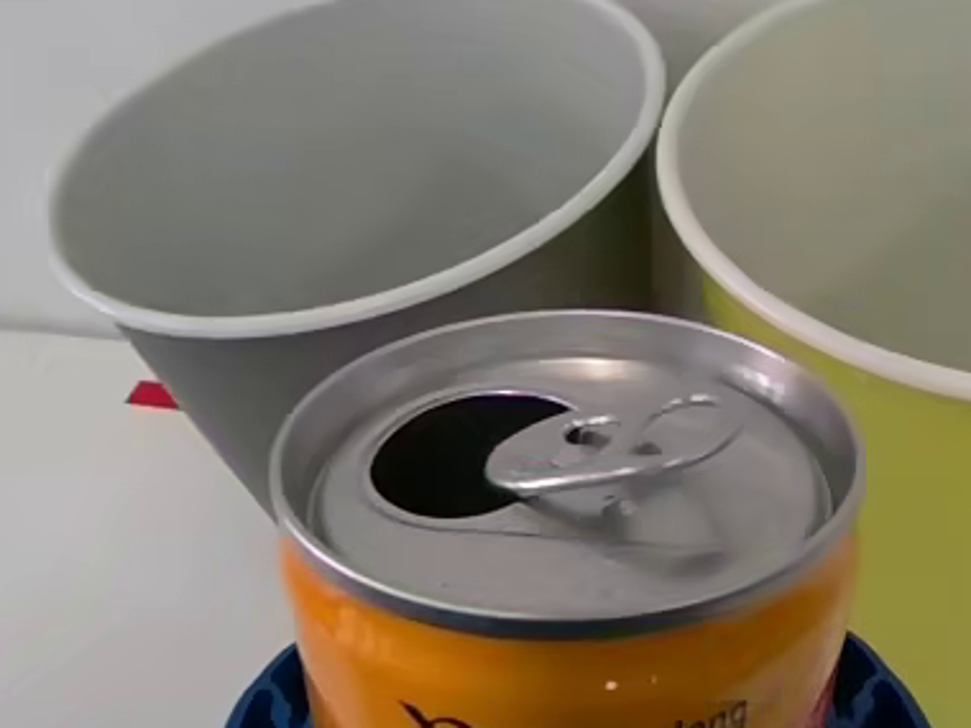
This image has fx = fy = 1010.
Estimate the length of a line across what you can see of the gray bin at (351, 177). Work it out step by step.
Real size ~ 18.1 cm
Edges: (125, 334), (661, 59)
Size in the image = sqrt((661 - 125)**2 + (334 - 59)**2) = 602 px
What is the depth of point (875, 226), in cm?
38.5
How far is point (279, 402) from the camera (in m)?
0.287
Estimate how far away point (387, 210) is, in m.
0.454
